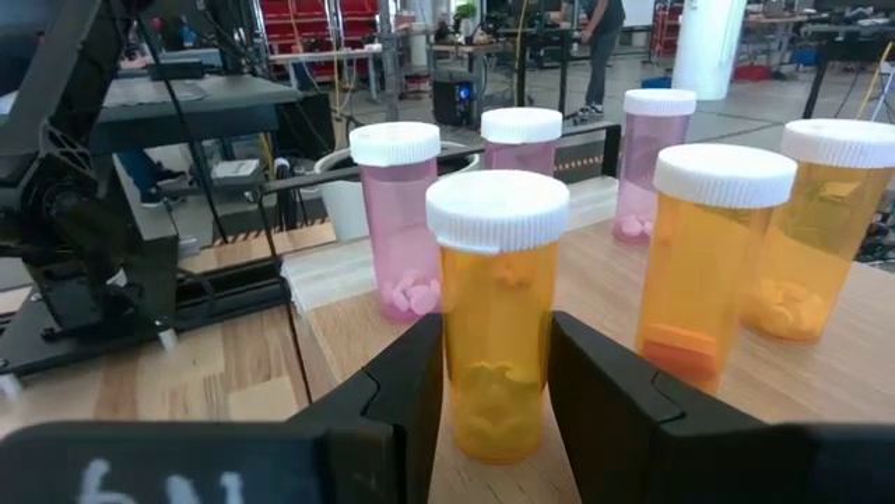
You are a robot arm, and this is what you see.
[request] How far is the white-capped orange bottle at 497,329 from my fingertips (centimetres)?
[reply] 2.0 centimetres
